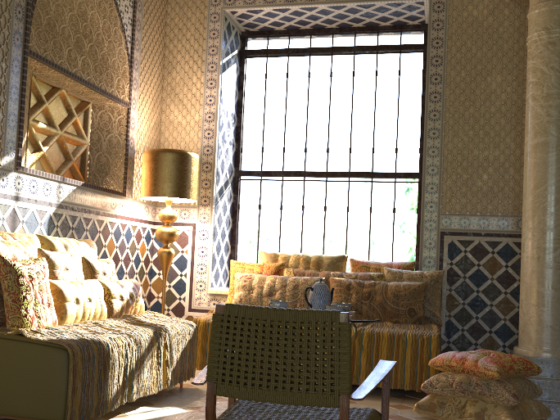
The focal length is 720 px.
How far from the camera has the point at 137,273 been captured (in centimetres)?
969

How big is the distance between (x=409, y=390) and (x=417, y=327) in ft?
2.75

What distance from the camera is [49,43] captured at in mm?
7352

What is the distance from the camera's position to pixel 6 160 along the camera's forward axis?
21.9ft

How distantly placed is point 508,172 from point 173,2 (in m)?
5.21

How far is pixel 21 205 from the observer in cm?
693

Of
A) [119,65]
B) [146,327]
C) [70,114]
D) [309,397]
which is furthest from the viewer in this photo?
[119,65]

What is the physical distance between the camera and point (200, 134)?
10188 millimetres

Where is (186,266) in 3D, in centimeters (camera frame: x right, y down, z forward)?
(-131, 79, 1006)

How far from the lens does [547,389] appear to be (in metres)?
7.87

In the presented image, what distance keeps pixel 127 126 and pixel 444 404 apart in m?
5.11

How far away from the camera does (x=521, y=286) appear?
8408 millimetres

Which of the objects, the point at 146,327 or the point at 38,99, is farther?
the point at 38,99

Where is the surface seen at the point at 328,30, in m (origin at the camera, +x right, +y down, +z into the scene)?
(0.72, -2.66, 10.90)

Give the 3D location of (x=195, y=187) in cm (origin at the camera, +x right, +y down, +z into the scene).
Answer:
(-109, -29, 928)

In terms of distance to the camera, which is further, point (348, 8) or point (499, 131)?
point (348, 8)

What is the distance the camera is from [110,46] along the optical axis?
28.6ft

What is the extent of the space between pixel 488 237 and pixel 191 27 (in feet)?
16.4

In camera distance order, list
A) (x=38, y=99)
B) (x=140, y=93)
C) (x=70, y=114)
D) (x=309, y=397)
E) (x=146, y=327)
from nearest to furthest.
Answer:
(x=309, y=397) → (x=146, y=327) → (x=38, y=99) → (x=70, y=114) → (x=140, y=93)

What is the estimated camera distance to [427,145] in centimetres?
949

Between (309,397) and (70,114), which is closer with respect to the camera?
(309,397)

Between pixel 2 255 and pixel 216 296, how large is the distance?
4556 mm

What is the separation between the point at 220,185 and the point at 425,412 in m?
4.65
